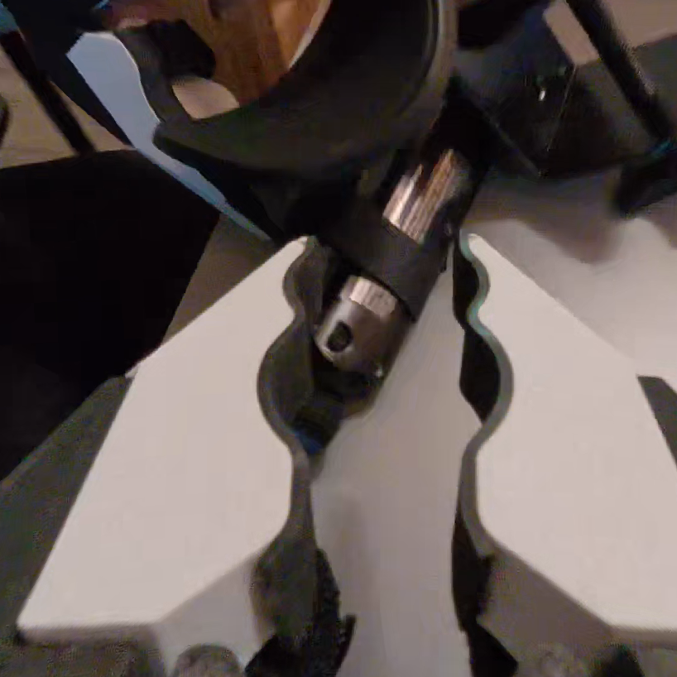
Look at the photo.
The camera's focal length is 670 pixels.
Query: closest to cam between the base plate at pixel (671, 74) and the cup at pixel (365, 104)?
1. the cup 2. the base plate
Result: 1. the cup
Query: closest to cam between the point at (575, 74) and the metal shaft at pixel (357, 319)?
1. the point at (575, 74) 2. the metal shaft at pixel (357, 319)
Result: 2. the metal shaft at pixel (357, 319)
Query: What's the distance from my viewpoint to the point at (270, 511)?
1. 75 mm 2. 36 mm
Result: 1. 75 mm
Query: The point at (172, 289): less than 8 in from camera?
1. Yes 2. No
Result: 2. No
